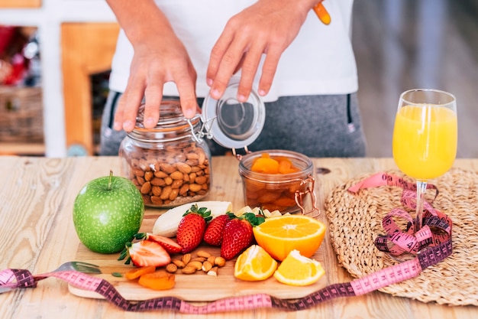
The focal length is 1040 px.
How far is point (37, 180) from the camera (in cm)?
139.4
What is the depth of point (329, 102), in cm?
151.4
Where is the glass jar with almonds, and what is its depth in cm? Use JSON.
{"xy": [167, 158], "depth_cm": 128.9}
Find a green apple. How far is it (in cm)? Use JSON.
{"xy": [108, 213], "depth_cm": 117.3}
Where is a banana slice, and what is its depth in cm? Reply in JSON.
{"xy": [178, 212], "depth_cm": 124.1}
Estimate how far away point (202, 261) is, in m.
1.164
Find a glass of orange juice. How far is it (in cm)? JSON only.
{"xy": [424, 138], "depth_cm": 116.0}
